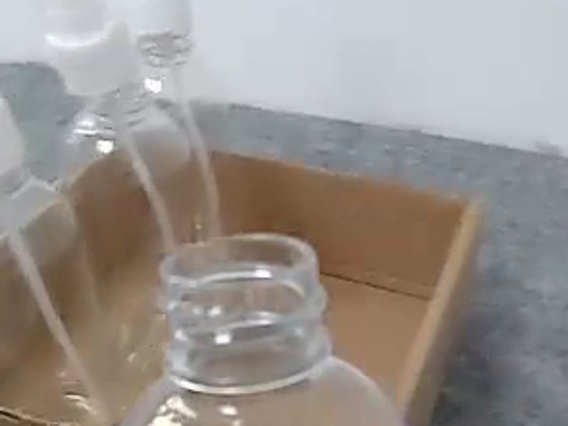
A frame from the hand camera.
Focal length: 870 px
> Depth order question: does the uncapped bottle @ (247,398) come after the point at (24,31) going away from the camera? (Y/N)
N.
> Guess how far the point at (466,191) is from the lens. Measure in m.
~0.433 meters.
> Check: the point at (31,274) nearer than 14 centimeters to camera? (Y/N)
N.
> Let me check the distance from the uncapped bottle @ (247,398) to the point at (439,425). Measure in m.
~0.209 meters.
